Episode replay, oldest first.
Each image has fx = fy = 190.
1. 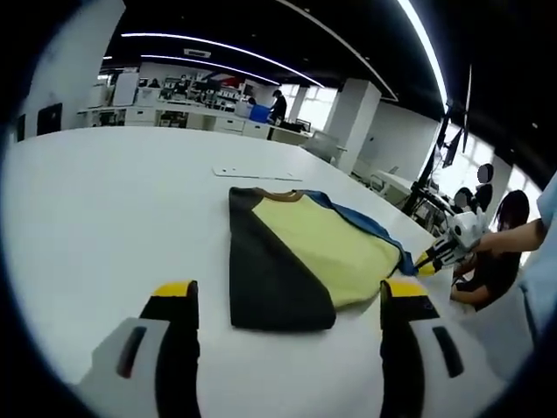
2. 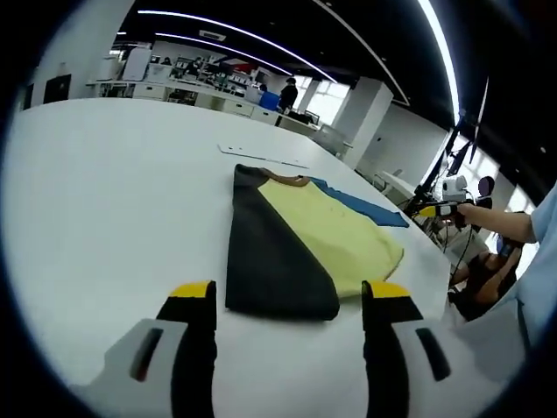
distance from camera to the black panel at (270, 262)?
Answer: Roughly 7.3 inches.
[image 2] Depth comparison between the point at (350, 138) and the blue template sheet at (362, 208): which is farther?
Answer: The point at (350, 138).
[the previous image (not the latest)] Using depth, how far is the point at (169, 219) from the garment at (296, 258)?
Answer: Roughly 7.9 inches.
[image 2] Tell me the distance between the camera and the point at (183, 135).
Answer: Roughly 16.2 inches.
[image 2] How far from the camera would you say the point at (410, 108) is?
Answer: Roughly 141.0 inches.
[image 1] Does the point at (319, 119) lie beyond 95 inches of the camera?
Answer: Yes.
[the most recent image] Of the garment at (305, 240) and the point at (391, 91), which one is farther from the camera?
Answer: The point at (391, 91).
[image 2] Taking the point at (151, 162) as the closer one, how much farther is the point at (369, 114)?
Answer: Roughly 127.3 inches.
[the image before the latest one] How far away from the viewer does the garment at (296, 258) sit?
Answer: Roughly 9.6 inches.
